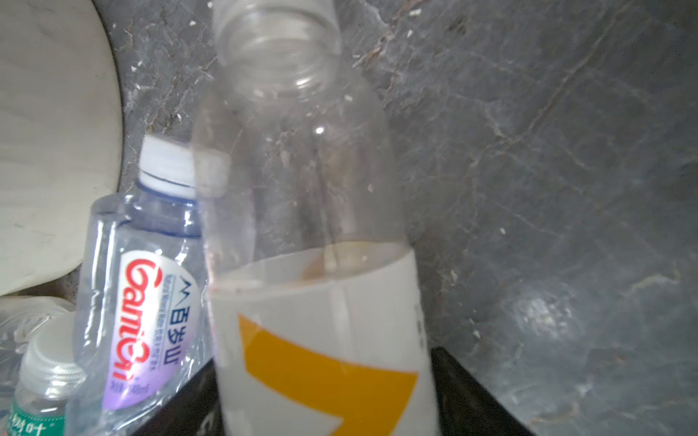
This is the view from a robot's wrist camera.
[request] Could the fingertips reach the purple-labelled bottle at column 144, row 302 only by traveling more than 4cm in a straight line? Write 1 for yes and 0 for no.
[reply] 1
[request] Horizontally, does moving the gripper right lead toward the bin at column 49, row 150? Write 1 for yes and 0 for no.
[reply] 0
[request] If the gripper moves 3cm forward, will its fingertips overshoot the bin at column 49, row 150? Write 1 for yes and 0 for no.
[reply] 0
